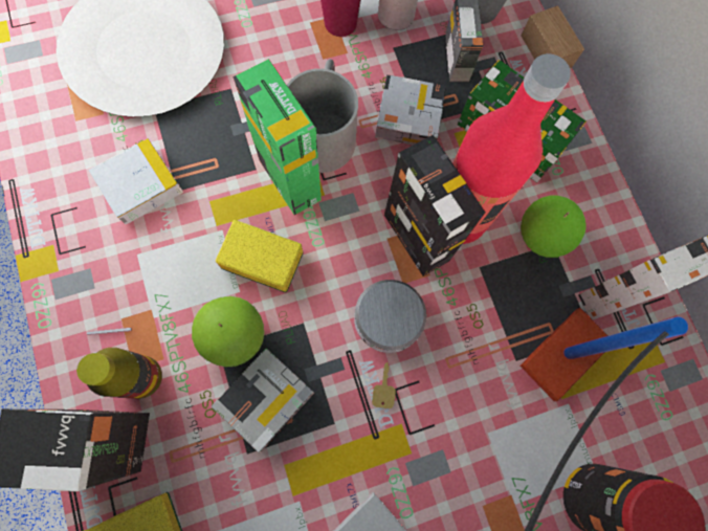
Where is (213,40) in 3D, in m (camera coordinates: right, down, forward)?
(-0.191, -0.307, 0.728)

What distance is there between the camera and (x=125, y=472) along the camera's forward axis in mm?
542

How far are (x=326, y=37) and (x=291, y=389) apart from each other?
1.611 ft

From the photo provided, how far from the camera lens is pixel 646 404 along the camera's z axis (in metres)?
0.62

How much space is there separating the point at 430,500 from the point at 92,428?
364 mm

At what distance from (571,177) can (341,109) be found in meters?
0.32

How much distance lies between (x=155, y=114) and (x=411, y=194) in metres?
0.38

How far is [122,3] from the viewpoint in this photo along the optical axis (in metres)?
0.74

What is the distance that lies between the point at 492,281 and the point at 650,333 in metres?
0.23

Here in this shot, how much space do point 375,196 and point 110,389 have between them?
0.38m

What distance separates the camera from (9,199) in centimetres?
67.1

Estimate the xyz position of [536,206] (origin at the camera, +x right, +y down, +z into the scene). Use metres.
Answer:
(0.222, -0.071, 0.628)

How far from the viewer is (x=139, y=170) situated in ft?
2.15

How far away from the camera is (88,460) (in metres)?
0.46

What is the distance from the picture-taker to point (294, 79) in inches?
24.57

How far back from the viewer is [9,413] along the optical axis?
0.46 m

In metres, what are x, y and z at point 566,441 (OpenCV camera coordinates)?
(0.254, 0.210, 0.609)

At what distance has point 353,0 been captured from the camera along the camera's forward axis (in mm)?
684
